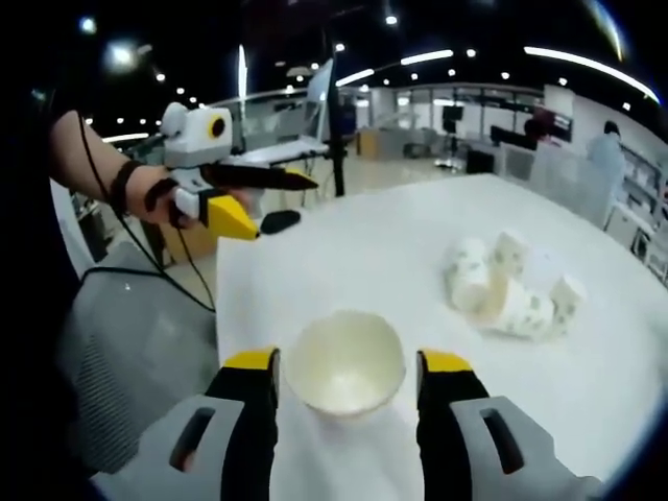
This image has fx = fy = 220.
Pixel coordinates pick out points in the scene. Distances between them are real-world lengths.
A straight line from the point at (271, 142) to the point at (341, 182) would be 548.4 centimetres long.
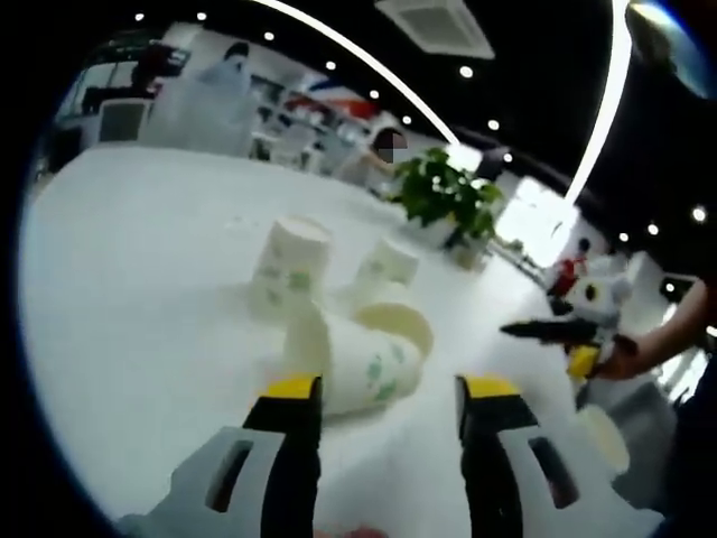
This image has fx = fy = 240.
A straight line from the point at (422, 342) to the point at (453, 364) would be 11.1 centimetres long.
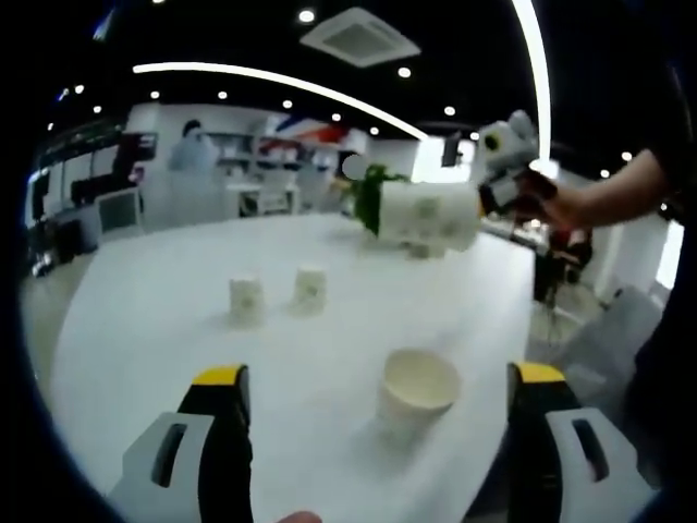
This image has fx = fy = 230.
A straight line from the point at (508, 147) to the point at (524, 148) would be 2.2 centimetres long.
